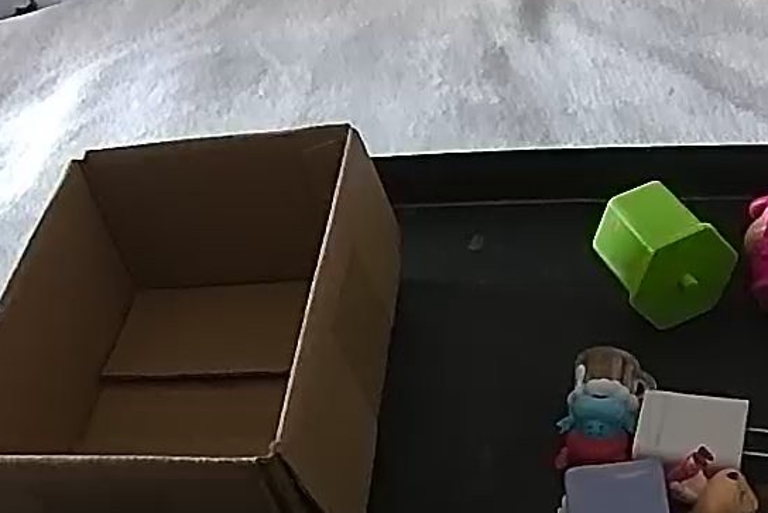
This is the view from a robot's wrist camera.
From one end to the other, the green cube is roughly 6.3 centimetres.
Along the camera's viewing axis, the brown cardboard box near x=168, y=397 is 48.0 centimetres out.
